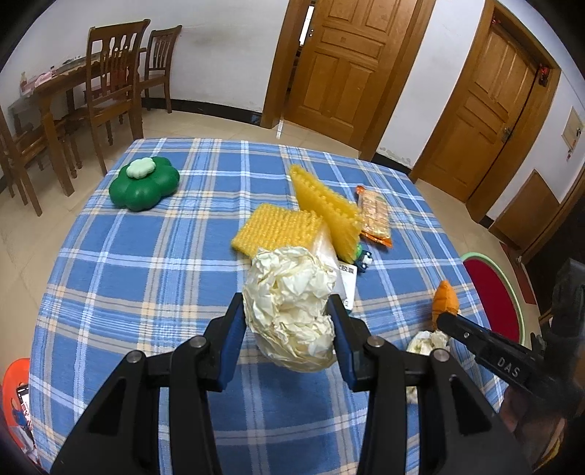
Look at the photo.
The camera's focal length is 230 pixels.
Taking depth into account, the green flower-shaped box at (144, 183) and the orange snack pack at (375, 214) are 29 centimetres apart.
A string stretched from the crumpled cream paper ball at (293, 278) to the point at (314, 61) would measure 211 centimetres.
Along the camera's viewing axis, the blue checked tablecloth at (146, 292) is 17 centimetres out.
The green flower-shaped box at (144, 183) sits 22 centimetres from the camera.
